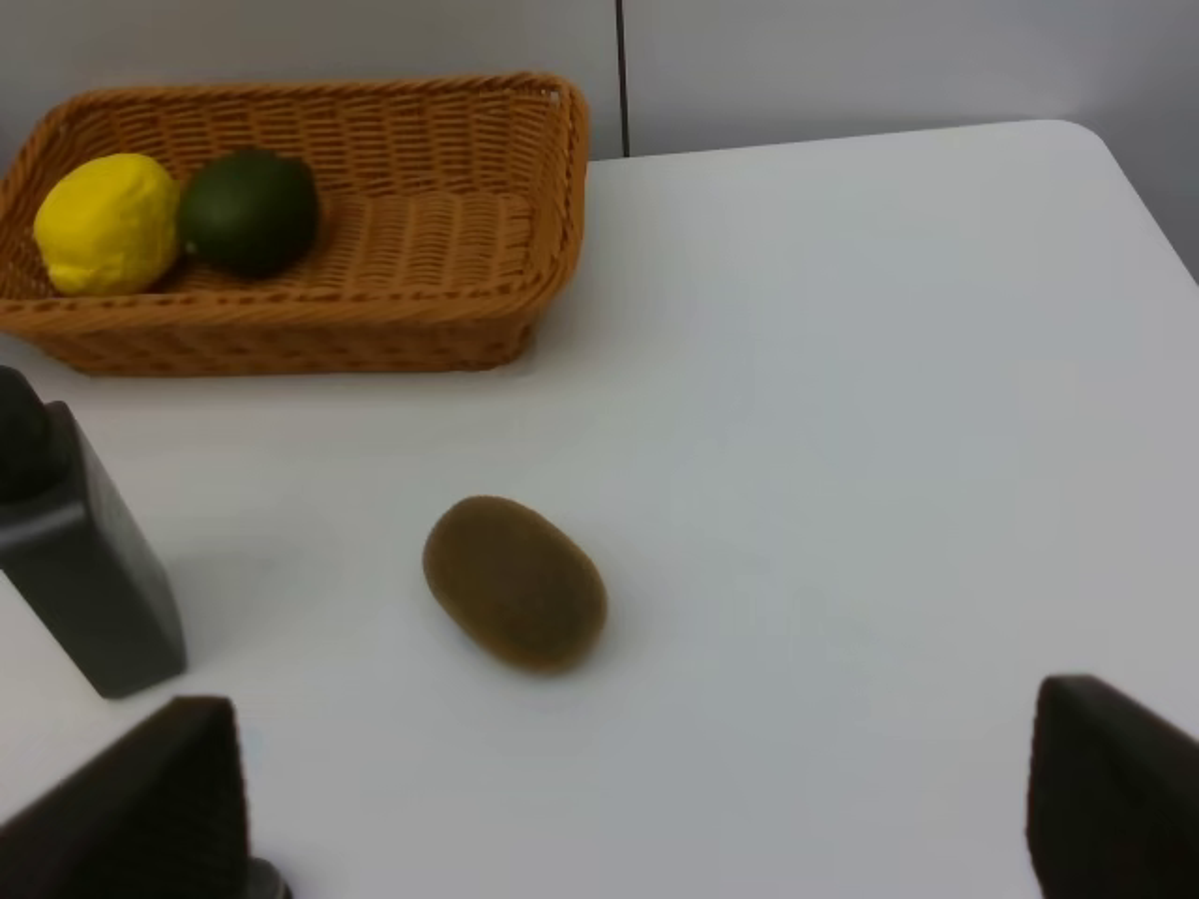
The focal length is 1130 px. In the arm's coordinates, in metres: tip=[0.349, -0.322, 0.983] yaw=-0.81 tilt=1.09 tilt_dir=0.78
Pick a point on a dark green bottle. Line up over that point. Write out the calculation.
Dark green bottle: at (75, 555)
Spot straight below the gripper: below the image
Offset right in the image ≈ -0.187 m
Offset up in the image ≈ 0.169 m
Image right, in the arm's axes = (cos(yaw), sin(yaw)) = (cos(-0.81), sin(-0.81)) = (0.689, -0.724)
Image up, in the arm's axes = (-sin(yaw), cos(yaw)) = (0.724, 0.689)
Move = offset right × image right + offset up × image up = -0.187 × (0.689, -0.724) + 0.169 × (0.724, 0.689) = (-0.006, 0.252) m
Target = tip + move = (0.349, -0.322) + (-0.006, 0.252) = (0.343, -0.070) m
Distance to move = √((-0.006)² + 0.252²) = 0.252 m
Lined up to begin with (within 0.02 m)? 0.252 ≥ 0.02, so no
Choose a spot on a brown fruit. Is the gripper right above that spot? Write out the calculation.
Brown fruit: at (516, 581)
Spot straight below the gripper: below the image
Offset right in the image ≈ -0.044 m
Offset up in the image ≈ 0.186 m
Image right, in the arm's axes = (cos(yaw), sin(yaw)) = (cos(-0.81), sin(-0.81)) = (0.689, -0.724)
Image up, in the arm's axes = (-sin(yaw), cos(yaw)) = (0.724, 0.689)
Move = offset right × image right + offset up × image up = -0.044 × (0.689, -0.724) + 0.186 × (0.724, 0.689) = (0.104, 0.160) m
Target = tip + move = (0.349, -0.322) + (0.104, 0.160) = (0.453, -0.162) m
Distance to move = √(0.104² + 0.160²) = 0.191 m
Lined up (within 0.02 m)? 0.191 ≥ 0.02, so no
